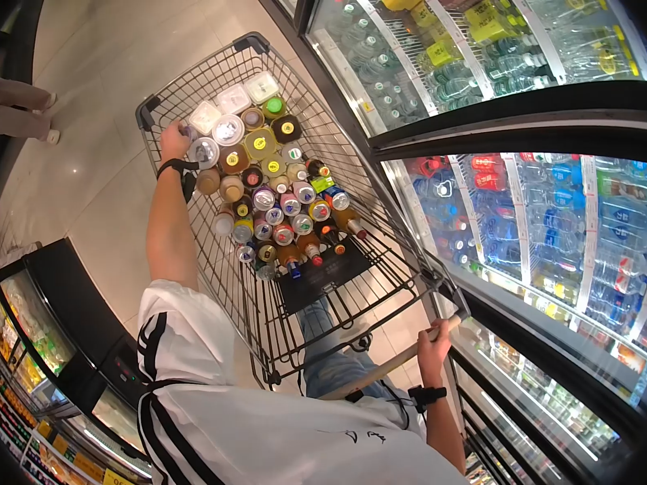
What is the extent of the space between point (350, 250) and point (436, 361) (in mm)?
385

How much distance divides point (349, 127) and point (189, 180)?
73.8cm

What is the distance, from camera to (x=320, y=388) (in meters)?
0.575

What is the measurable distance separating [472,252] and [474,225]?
252 millimetres

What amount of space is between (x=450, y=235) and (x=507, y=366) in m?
0.924

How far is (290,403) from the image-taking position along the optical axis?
236 mm

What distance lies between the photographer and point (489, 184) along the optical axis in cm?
68.8

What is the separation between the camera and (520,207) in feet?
1.854

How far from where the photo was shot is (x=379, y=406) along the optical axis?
43.2 cm

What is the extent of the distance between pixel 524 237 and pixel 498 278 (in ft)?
1.053

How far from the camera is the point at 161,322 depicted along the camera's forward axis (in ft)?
0.662

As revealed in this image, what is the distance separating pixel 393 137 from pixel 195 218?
684 millimetres

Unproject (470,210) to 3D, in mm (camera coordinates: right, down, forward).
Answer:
(557, -119, 817)

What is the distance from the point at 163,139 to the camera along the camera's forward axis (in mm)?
428

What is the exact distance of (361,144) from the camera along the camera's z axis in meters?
0.988

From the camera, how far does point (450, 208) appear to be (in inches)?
35.92

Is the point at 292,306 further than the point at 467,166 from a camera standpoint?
No

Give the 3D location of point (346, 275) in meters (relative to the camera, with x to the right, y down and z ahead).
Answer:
(0.061, 0.088, 0.658)

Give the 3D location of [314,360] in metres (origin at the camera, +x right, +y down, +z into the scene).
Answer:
(-0.019, 0.266, 0.513)
